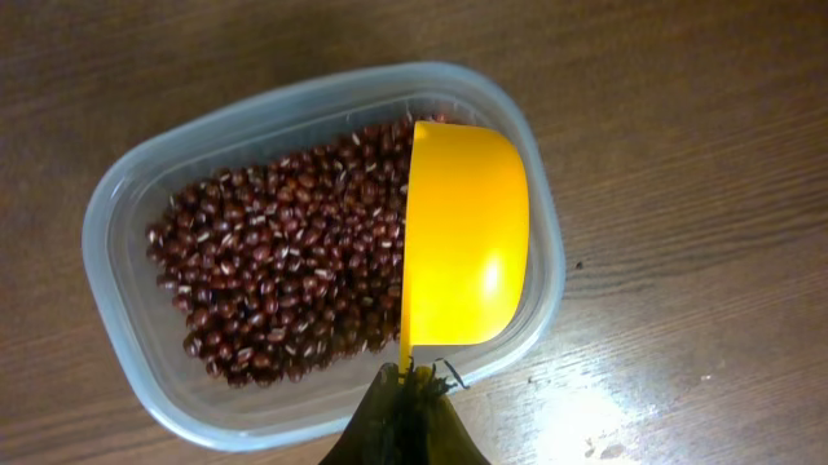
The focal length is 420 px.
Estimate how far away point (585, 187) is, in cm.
22.7
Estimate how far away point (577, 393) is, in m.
0.236
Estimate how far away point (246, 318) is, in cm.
17.4
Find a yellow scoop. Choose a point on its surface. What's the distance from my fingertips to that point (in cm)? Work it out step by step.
Where the fingertips would meet: pixel (409, 386), depth ~ 9.5 cm
Yellow scoop: pixel (467, 213), depth ~ 9.5 cm
Ahead = object depth - fingertip depth = 9.5 - 9.5 = 0.0 cm
Right of the fingertips ~ 1.3 cm
Down from the fingertips ~ -3.9 cm
Distance = sqrt(ahead**2 + right**2 + down**2) = sqrt(0.0**2 + 1.3**2 + (-3.9)**2) = 4.1 cm
